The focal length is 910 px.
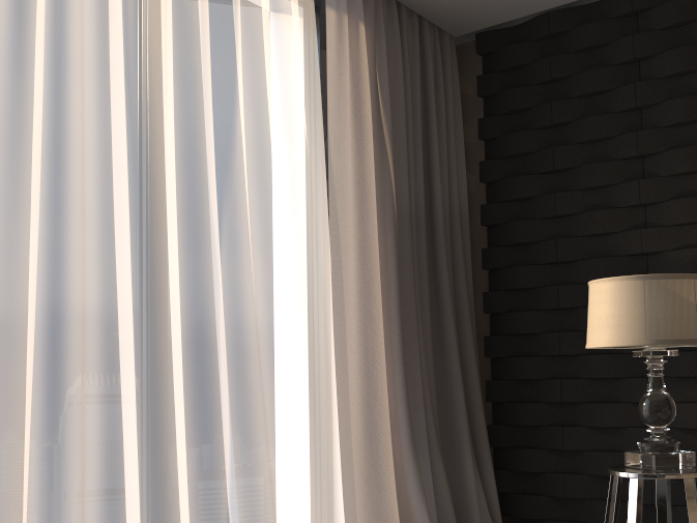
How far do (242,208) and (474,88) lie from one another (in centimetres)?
171

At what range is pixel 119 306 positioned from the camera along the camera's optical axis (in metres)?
2.56

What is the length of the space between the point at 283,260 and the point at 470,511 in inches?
53.7

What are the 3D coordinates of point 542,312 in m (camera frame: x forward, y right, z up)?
(3.86, 0.83, -0.22)

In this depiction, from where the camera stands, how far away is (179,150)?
2.89 metres

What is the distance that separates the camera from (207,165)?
9.45 ft

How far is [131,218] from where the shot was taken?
2721mm

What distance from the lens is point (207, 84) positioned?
2908 millimetres

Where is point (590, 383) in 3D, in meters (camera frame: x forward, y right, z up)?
(3.67, 1.00, -0.51)

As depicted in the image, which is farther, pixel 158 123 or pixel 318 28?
pixel 318 28

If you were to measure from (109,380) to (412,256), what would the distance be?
156cm

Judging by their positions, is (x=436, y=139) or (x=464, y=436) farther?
(x=436, y=139)

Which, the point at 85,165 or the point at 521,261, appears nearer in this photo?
the point at 85,165

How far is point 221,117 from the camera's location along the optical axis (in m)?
3.03

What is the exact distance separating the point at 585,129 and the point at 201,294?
5.96 ft

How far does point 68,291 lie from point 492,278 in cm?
212

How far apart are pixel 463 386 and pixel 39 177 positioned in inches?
83.0

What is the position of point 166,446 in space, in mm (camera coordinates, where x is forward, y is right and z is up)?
(2655, -510, -526)

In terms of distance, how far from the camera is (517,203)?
402 centimetres

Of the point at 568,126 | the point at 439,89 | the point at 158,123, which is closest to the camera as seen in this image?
the point at 158,123

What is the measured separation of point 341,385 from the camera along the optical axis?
337cm

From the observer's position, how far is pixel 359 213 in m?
3.54

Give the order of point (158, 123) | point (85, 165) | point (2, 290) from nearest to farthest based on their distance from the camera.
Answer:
point (2, 290) < point (85, 165) < point (158, 123)
